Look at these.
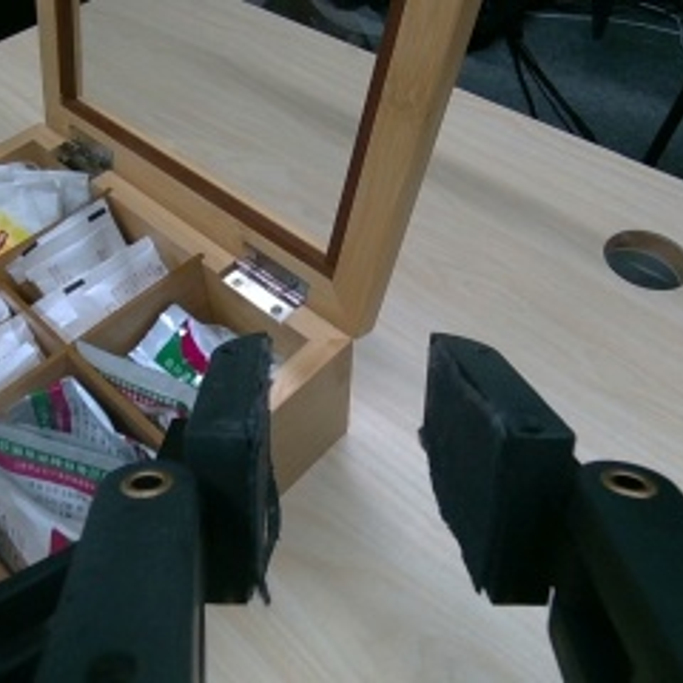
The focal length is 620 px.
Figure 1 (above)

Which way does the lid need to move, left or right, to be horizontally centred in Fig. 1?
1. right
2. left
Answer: 1
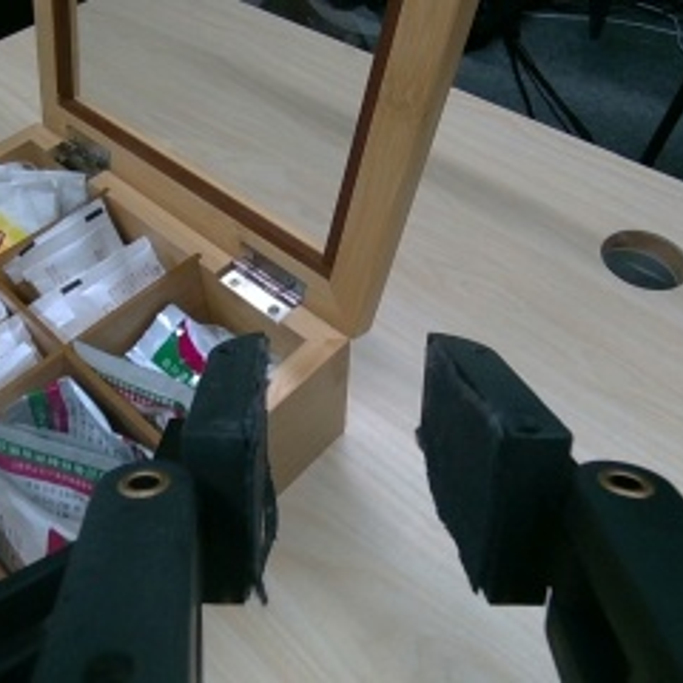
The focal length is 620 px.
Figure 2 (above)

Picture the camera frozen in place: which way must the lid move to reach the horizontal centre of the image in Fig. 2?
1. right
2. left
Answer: 1
